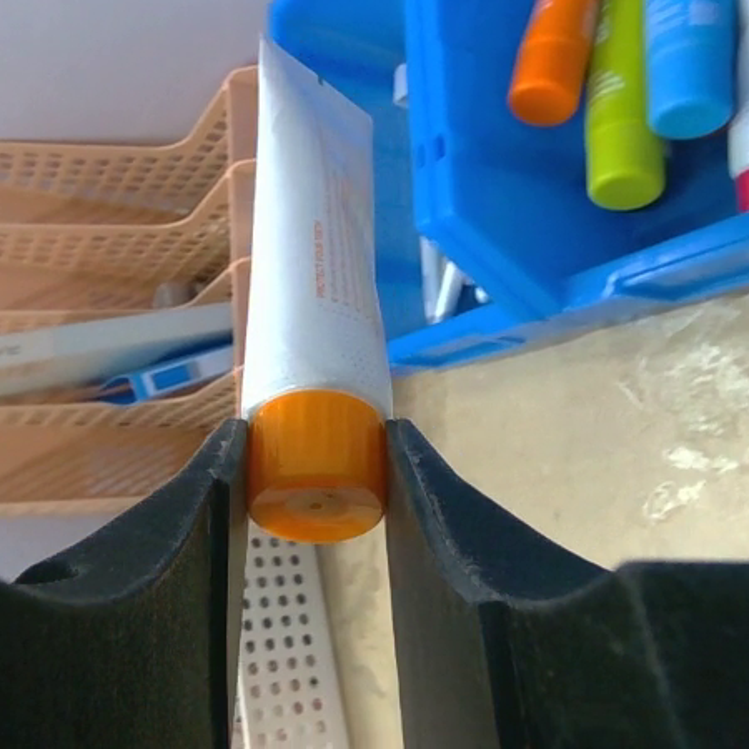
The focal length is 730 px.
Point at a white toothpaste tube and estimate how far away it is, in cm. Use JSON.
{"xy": [315, 395], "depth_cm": 13.9}
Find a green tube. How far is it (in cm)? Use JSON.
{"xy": [623, 145], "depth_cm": 28.0}
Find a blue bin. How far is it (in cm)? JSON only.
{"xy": [580, 267], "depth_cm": 31.3}
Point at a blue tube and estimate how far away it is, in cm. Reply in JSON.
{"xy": [678, 40], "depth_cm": 26.4}
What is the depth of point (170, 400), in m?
0.599
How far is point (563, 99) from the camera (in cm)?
29.3
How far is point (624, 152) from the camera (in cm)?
27.9
